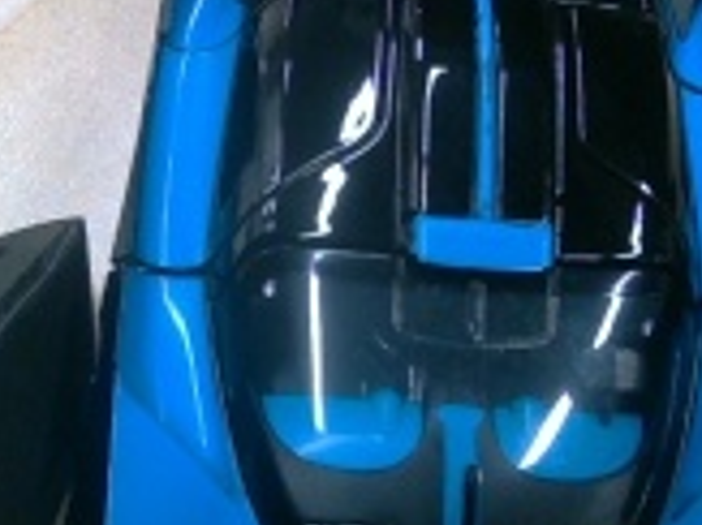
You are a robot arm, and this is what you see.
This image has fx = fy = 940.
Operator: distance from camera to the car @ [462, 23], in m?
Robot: 0.077 meters
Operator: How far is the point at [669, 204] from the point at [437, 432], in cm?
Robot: 2.7 centimeters
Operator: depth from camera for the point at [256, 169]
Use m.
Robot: 0.077 meters
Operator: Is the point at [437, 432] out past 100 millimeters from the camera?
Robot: no
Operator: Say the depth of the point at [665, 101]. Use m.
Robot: 0.081 meters
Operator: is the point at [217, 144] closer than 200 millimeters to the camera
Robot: yes
